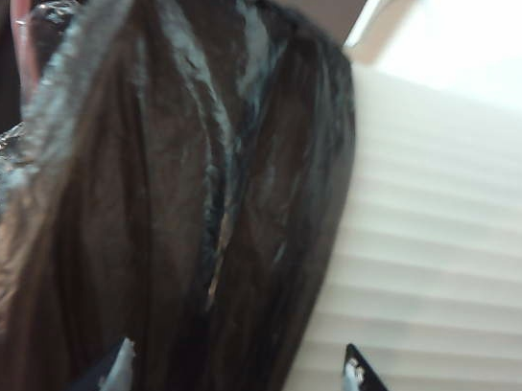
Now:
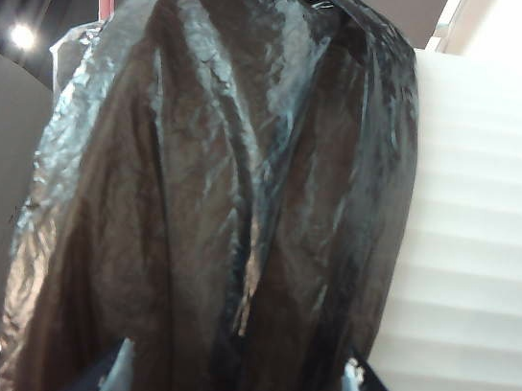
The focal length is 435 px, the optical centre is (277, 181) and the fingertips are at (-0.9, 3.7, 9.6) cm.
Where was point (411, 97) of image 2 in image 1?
[350, 96]
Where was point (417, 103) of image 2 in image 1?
[354, 101]
